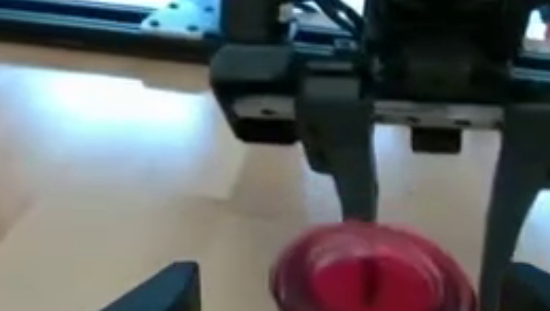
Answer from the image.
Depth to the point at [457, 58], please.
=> 254 mm.
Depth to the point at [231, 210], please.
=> 346 mm.
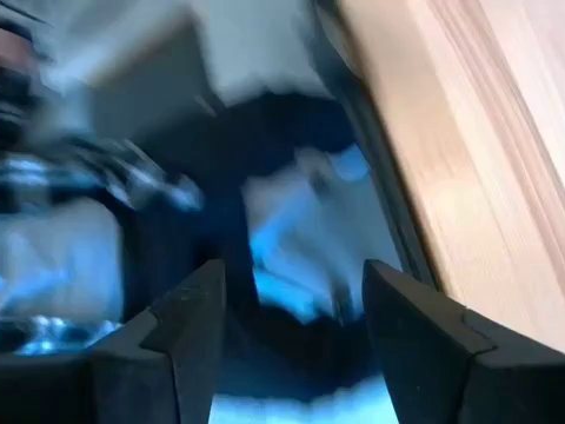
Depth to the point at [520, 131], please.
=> 289 mm.
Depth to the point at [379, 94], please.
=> 346 mm.
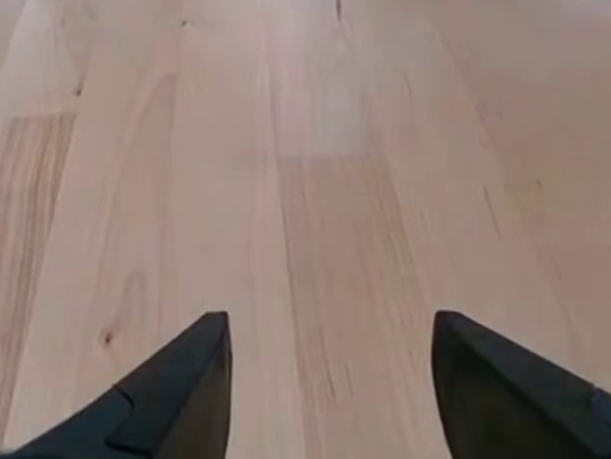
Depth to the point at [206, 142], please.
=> 266 mm.
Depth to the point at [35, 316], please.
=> 207 mm.
